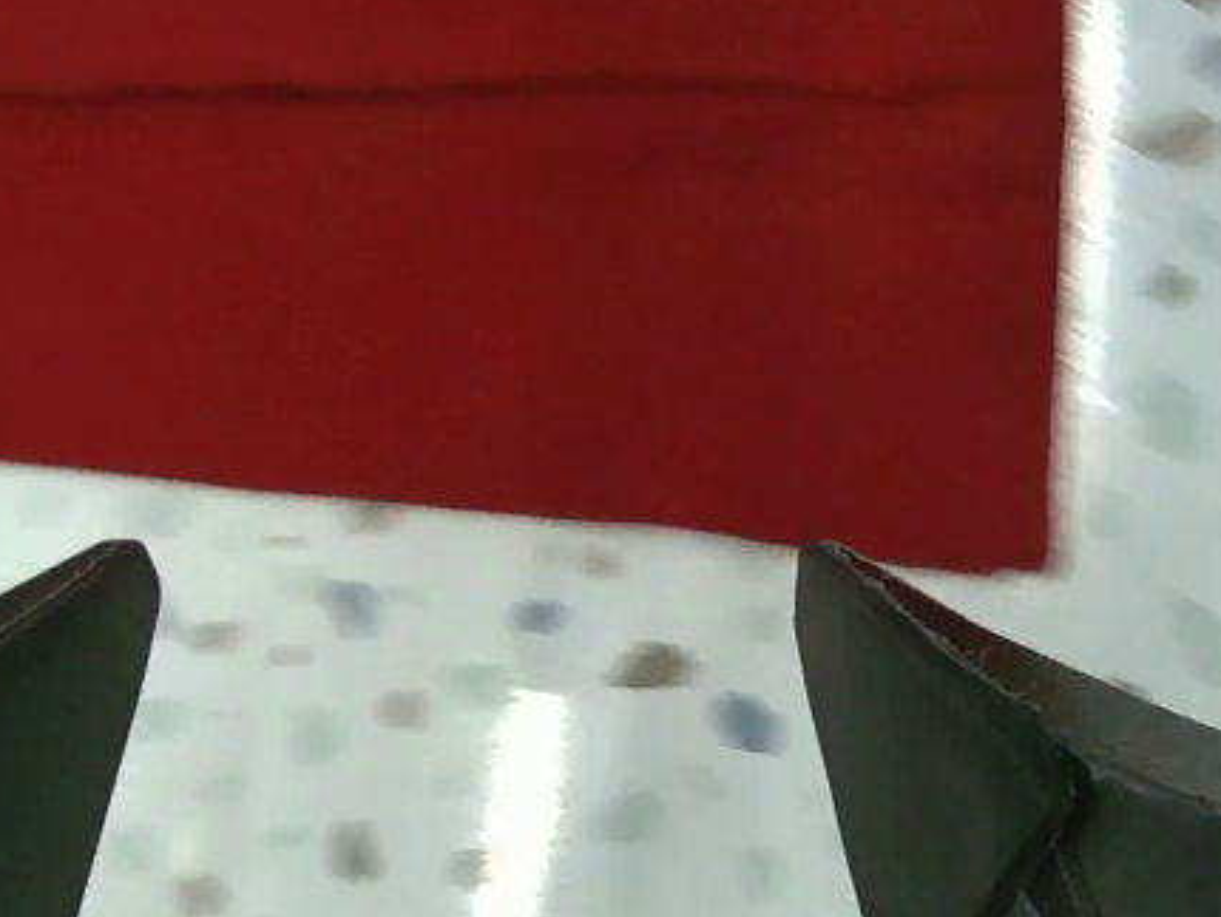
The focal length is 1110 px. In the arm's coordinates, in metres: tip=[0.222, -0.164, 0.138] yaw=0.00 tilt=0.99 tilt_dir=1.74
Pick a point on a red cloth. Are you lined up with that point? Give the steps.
Red cloth: at (509, 103)
Going straight down, the gripper lands at: (620, 549)
Gap right in the image ≈ -0.026 m
Gap up in the image ≈ 0.112 m
Image right, in the arm's axes = (cos(yaw), sin(yaw)) = (cos(0.00), sin(0.00)) = (1.000, 0.000)
Image up, in the arm's axes = (-sin(yaw), cos(yaw)) = (0.000, 1.000)
Move = gap right × image right + gap up × image up = -0.026 × (1.000, 0.000) + 0.112 × (0.000, 1.000) = (-0.026, 0.112) m
Goal = tip + move = (0.222, -0.164) + (-0.026, 0.112) = (0.196, -0.052) m
Length of the move = √((-0.026)² + 0.112²) = 0.115 m
Lined up (within 0.02 m)? 0.115 ≥ 0.02, so no
